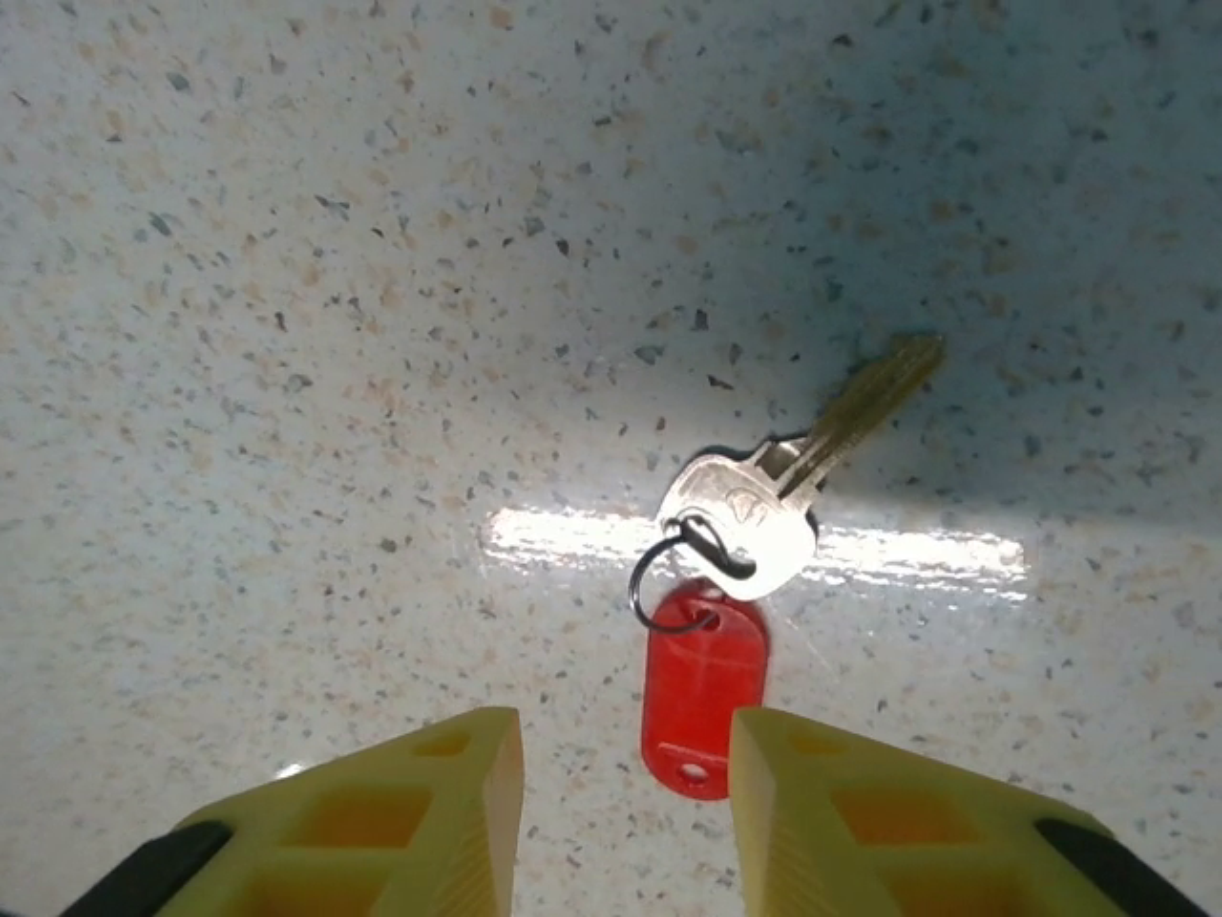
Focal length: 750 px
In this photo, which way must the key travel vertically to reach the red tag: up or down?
down

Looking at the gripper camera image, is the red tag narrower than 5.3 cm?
yep

